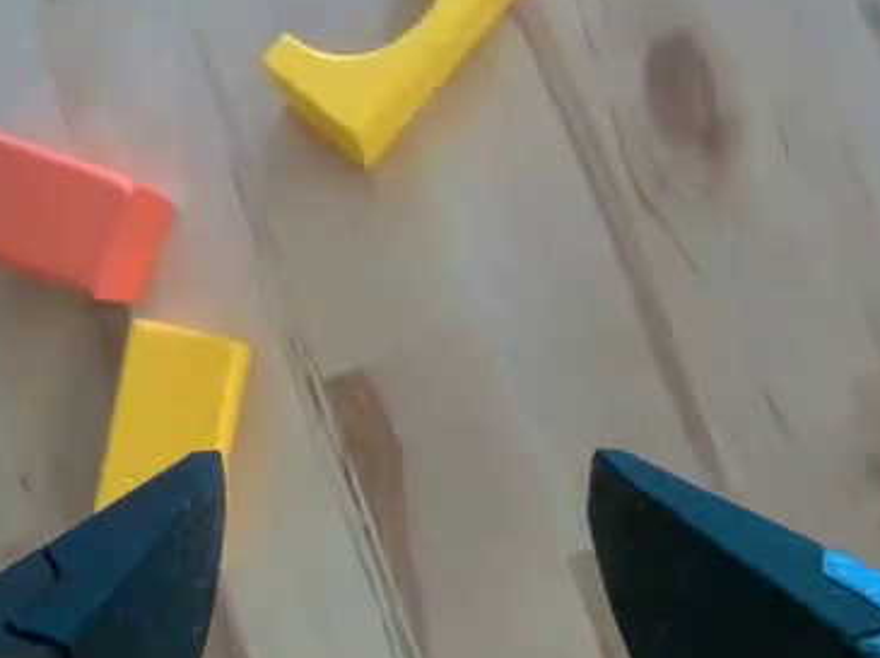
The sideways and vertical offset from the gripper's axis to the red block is 9 centimeters left and 2 centimeters up.
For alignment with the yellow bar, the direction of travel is left.
